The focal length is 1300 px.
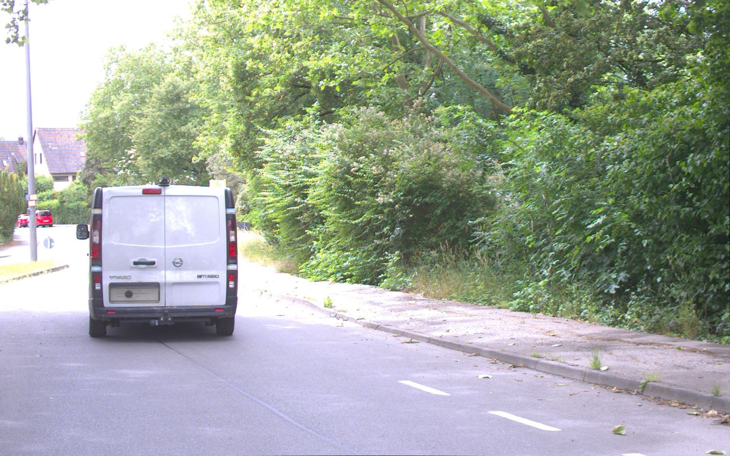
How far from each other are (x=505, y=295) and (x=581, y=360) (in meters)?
6.84

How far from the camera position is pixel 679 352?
1307cm

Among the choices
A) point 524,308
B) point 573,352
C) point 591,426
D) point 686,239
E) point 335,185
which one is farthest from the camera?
point 335,185

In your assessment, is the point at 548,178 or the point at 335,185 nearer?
the point at 548,178

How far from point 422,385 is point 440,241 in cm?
1284

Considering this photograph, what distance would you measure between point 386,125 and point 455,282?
10.6 metres

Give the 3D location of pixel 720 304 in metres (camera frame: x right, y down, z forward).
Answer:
(3.98, 0.90, 14.46)

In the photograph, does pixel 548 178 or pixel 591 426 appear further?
pixel 548 178

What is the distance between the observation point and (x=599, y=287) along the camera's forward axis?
17293 millimetres

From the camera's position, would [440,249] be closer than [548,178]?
No

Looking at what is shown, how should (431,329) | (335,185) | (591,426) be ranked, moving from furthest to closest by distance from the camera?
(335,185) > (431,329) > (591,426)

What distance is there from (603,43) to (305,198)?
1374 cm

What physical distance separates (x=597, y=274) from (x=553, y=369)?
5.08 m

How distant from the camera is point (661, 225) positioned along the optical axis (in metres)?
16.9

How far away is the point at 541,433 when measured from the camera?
364 inches

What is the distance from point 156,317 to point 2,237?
208 feet

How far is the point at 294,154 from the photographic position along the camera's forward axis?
3273 cm

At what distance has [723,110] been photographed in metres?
14.0

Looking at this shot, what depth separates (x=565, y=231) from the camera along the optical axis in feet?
64.1

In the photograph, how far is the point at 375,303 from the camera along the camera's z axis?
2083 centimetres

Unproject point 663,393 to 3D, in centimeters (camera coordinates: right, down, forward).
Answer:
(248, 139, 1074)

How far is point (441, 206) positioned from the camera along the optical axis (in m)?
25.3

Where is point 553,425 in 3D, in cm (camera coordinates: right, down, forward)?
(141, 149, 963)
